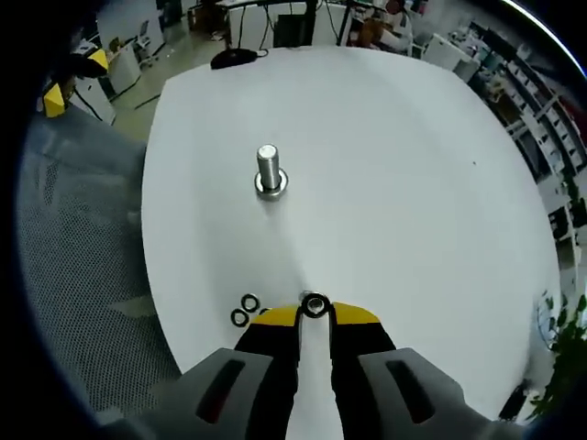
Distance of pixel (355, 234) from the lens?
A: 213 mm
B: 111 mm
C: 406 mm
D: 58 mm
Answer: A: 213 mm
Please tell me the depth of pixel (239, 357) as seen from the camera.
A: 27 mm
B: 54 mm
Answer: B: 54 mm
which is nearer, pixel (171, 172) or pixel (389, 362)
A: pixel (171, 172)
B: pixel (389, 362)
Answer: B: pixel (389, 362)
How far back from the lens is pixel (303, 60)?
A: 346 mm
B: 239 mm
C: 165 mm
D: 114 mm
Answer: A: 346 mm
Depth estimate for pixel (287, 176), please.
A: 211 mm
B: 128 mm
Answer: A: 211 mm
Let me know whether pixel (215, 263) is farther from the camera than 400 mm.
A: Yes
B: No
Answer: B: No
